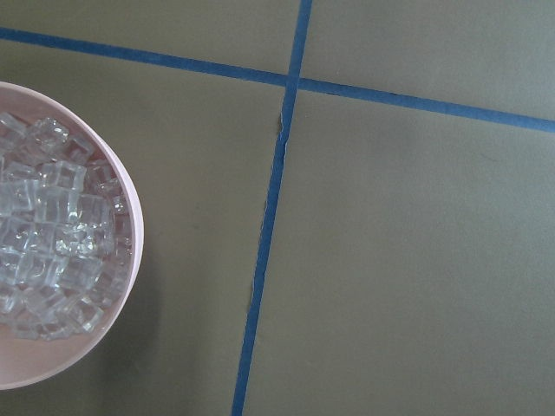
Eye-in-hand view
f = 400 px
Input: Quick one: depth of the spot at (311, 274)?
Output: Approximately 35.5 cm
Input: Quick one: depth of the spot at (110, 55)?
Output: Approximately 34.6 cm
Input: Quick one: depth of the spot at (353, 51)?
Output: Approximately 34.8 cm
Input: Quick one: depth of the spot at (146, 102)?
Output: Approximately 34.7 cm
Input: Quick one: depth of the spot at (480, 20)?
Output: Approximately 34.8 cm
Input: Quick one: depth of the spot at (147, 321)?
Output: Approximately 35.5 cm
